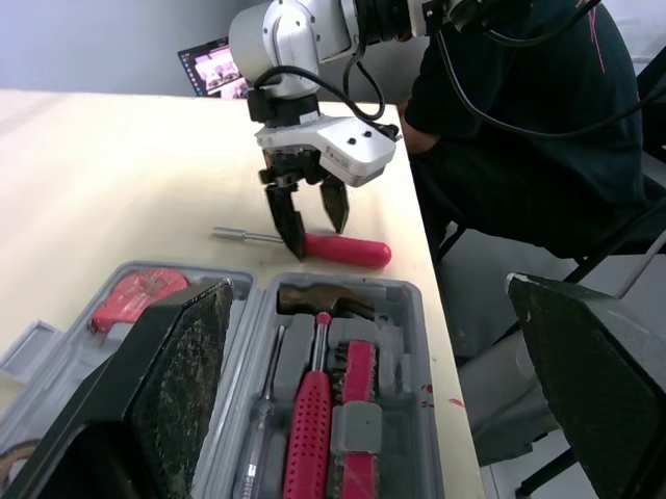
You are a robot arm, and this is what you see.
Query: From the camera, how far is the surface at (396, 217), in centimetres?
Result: 43.1
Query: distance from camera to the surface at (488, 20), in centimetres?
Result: 29.3
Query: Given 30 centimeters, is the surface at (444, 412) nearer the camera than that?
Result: yes
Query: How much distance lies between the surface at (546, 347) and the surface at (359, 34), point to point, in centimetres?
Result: 28.9
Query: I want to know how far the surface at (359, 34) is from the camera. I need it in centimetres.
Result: 30.7
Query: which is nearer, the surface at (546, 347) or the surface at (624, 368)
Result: surface at (624, 368)
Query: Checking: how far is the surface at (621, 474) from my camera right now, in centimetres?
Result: 6.5
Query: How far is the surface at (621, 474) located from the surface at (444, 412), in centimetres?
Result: 20.6
